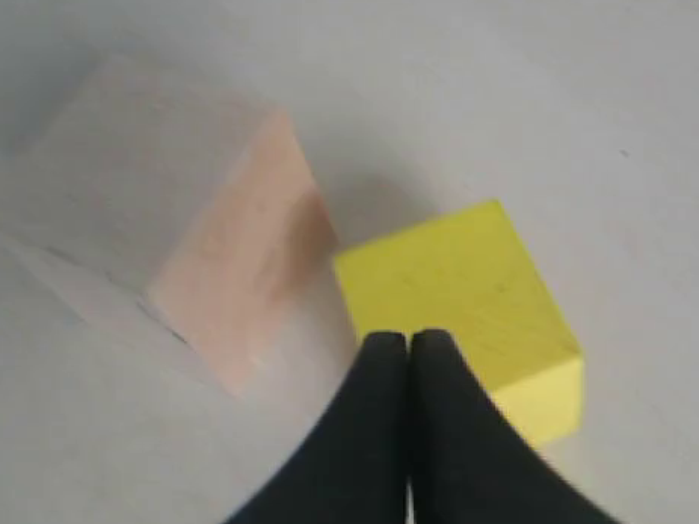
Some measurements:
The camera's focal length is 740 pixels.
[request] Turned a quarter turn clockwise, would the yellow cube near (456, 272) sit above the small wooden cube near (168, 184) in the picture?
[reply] no
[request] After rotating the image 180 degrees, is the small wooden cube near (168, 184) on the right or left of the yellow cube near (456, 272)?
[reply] right
